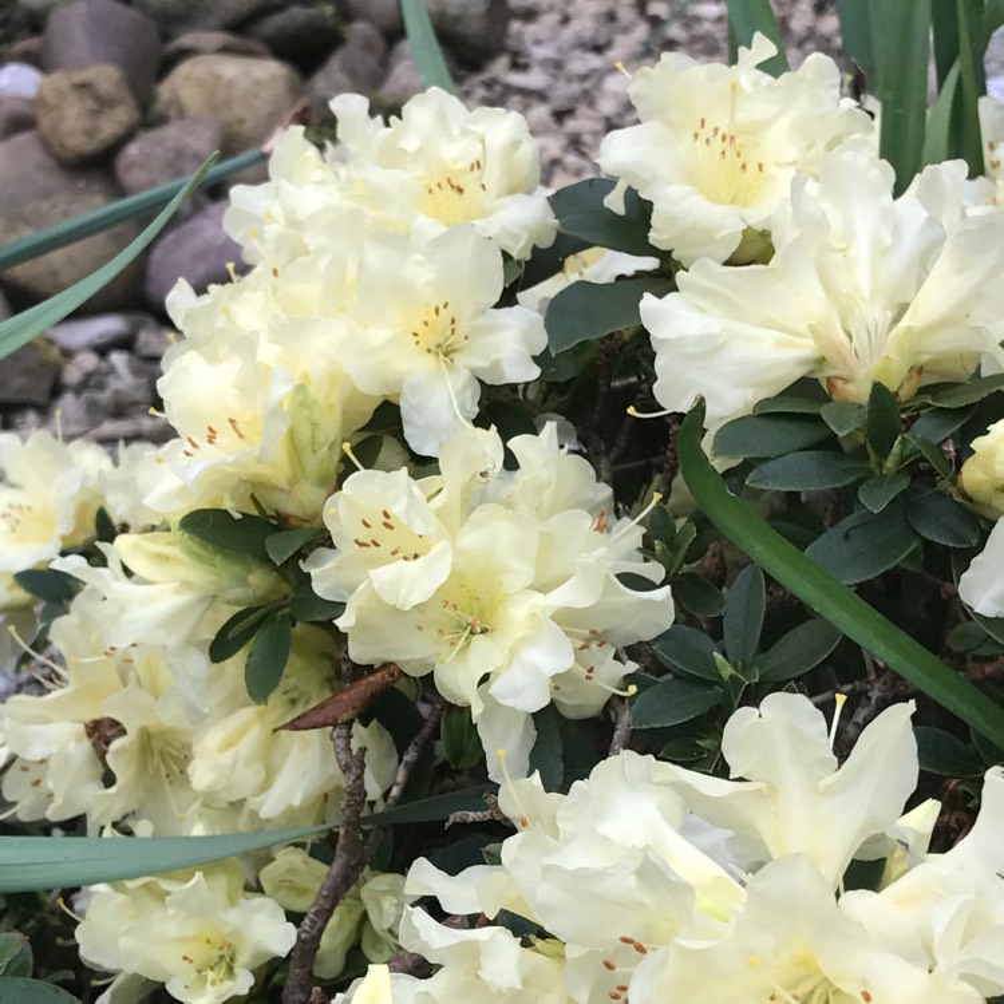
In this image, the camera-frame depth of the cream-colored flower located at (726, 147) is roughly 29.1 cm.
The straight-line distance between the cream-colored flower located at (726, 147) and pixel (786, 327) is 4.6 cm.
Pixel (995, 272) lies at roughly 25.0 cm from the camera.
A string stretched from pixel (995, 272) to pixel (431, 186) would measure 10.4 cm.
